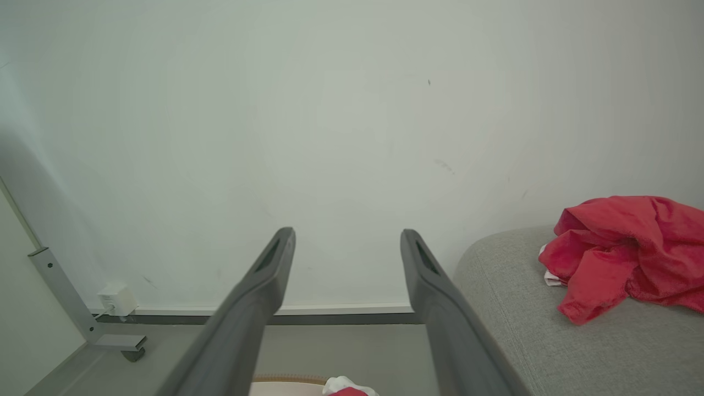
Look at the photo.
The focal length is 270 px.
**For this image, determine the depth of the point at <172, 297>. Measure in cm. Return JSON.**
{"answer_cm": 86}

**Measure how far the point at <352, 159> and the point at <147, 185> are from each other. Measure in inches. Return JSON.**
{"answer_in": 22}

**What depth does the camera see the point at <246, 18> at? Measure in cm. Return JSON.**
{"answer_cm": 50}

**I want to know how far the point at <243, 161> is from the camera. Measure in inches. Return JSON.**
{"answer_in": 25}

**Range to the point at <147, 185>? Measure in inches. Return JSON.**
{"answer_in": 28}

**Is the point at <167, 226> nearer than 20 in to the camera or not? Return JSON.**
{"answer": false}

